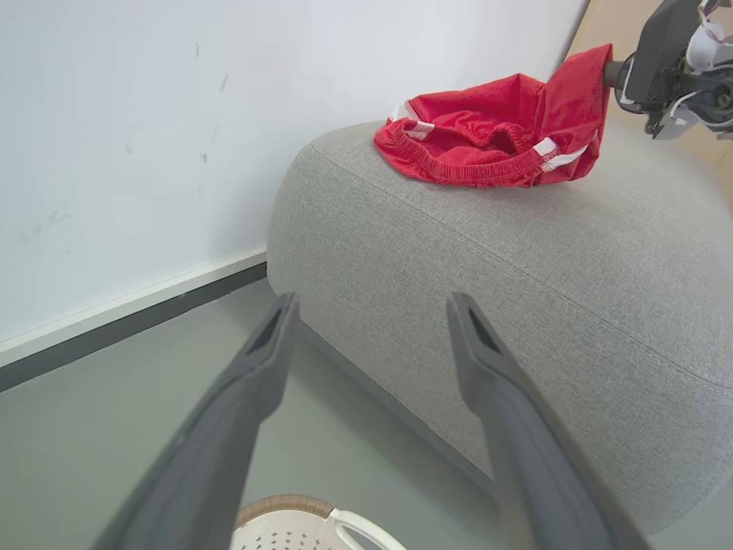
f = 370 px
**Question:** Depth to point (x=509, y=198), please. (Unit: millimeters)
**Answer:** 369

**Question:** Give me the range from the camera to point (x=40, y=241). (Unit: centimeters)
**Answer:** 38.3

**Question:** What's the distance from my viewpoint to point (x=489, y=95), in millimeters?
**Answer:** 415

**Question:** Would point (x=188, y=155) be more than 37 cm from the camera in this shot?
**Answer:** Yes

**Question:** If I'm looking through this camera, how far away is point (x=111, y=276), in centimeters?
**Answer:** 46.1

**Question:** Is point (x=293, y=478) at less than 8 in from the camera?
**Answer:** No

